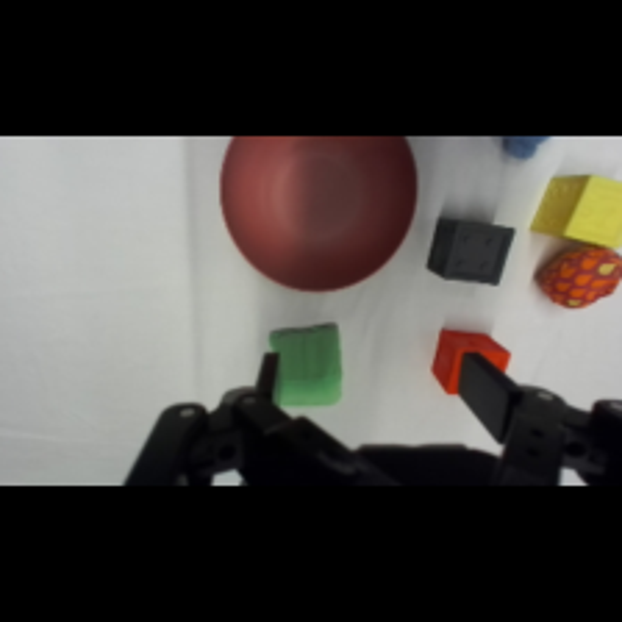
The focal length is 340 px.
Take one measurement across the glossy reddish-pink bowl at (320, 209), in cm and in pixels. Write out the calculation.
Actual size ≈ 17.4 cm
Edge pixels: (223, 213), (412, 213)
Size in the image = 412 - 223 = 189 px
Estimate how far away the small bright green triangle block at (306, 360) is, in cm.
38.5
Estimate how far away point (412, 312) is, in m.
0.394
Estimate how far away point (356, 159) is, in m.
0.338
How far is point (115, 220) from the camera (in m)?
0.363
